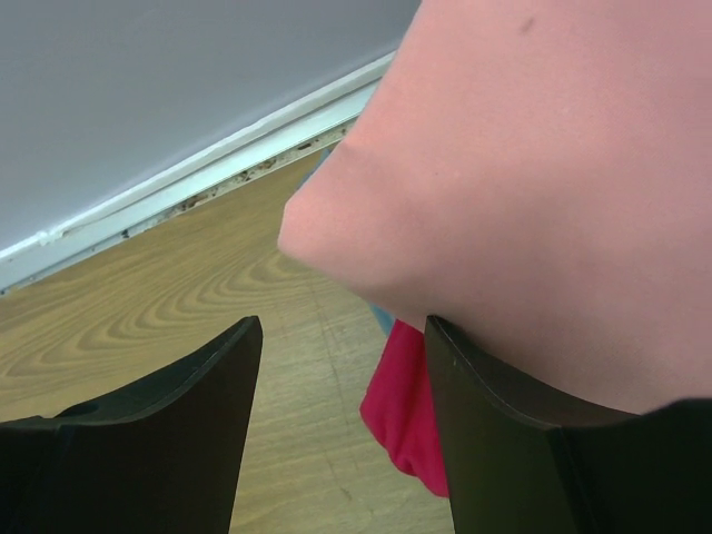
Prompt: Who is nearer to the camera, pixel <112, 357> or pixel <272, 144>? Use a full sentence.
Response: Of pixel <112, 357> and pixel <272, 144>, nearest the camera position is pixel <272, 144>.

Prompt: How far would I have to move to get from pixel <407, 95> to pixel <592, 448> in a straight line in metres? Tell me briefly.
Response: Between pixel <407, 95> and pixel <592, 448>, the distance is 0.111 meters.

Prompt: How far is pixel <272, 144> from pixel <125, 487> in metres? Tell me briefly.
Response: Between pixel <272, 144> and pixel <125, 487>, the distance is 0.254 meters.

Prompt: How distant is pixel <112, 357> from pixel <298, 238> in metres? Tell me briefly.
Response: The distance from pixel <298, 238> to pixel <112, 357> is 0.264 meters.

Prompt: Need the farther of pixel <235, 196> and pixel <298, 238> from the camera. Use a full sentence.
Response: Ranking pixel <235, 196> and pixel <298, 238> by depth, the farther comes out as pixel <235, 196>.

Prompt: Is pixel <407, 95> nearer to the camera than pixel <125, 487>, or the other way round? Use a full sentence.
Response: Comparing pixel <125, 487> and pixel <407, 95>, the smaller distance from the camera belongs to pixel <125, 487>.

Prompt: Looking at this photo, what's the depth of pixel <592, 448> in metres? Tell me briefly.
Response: The photo places pixel <592, 448> at a depth of 0.046 meters.

